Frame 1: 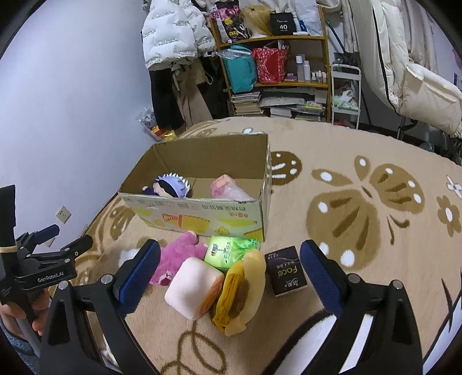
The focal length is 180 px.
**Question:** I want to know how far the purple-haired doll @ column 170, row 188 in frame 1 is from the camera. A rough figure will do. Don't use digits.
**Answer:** thirty-three centimetres

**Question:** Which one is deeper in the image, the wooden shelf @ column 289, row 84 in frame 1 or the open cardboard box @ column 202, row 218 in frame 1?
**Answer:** the wooden shelf

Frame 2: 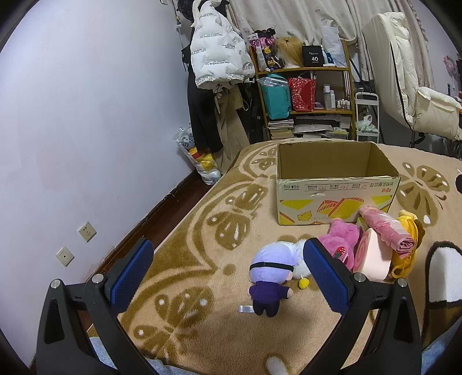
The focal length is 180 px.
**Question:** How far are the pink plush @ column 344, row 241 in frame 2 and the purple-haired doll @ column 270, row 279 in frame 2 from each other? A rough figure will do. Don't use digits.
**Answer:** twelve centimetres

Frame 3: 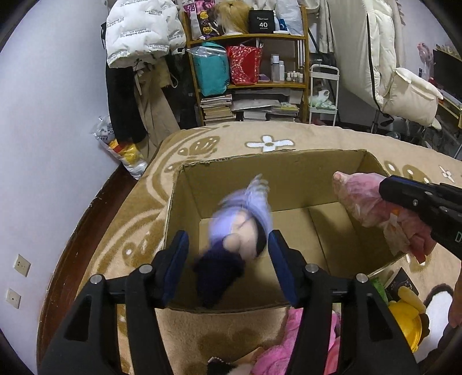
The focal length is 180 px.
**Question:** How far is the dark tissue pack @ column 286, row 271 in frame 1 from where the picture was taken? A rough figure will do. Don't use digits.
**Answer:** twenty-one centimetres

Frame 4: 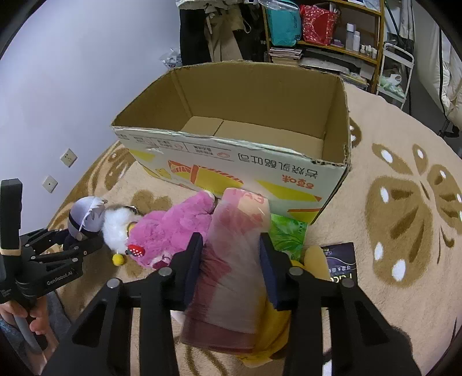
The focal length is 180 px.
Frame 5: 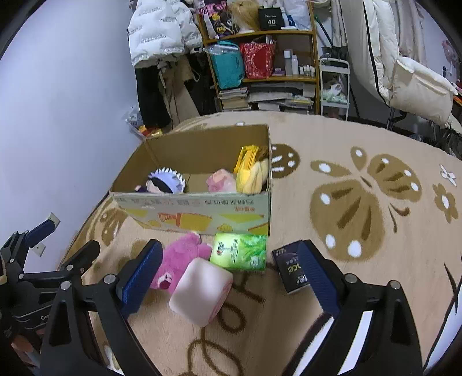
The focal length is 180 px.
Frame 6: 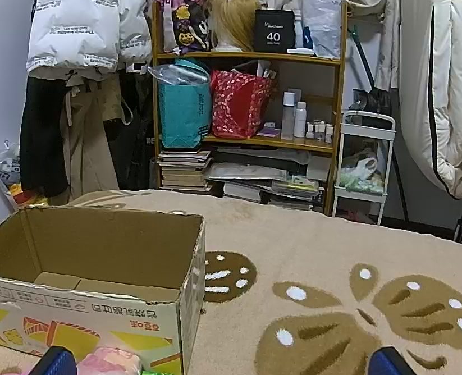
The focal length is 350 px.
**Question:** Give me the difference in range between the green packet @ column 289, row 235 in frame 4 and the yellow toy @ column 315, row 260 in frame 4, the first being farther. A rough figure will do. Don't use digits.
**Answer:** five centimetres

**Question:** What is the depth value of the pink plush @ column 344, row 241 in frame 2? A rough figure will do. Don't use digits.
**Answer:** twenty-two centimetres

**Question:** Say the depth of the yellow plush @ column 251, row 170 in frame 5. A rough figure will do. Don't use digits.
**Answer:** twenty-four centimetres

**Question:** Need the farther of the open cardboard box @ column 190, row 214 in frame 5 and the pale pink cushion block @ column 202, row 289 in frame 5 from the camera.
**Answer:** the open cardboard box

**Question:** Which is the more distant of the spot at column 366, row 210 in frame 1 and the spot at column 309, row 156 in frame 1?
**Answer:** the spot at column 309, row 156 in frame 1

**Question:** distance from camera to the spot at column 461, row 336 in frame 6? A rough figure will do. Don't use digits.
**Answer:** thirty-four centimetres

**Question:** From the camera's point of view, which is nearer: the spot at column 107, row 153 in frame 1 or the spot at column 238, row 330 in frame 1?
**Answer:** the spot at column 238, row 330 in frame 1

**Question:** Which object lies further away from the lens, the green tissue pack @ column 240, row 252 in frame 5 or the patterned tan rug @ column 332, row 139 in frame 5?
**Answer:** the patterned tan rug

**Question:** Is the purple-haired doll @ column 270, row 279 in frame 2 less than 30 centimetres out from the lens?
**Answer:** yes

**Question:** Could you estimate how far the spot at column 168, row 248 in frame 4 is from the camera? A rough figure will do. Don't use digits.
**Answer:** sixteen centimetres

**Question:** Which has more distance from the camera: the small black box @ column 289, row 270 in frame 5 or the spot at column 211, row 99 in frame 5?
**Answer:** the spot at column 211, row 99 in frame 5

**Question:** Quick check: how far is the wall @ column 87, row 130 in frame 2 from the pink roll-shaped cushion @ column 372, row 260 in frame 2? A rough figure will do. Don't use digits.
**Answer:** one hundred sixteen centimetres

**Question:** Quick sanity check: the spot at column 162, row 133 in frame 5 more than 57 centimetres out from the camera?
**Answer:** yes

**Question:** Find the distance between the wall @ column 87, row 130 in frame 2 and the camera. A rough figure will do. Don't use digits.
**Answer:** sixty-nine centimetres

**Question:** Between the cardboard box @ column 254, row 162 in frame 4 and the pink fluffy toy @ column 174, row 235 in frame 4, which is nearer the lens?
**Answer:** the cardboard box

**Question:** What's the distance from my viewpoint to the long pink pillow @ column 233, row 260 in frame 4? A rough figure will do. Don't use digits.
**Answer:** eleven centimetres

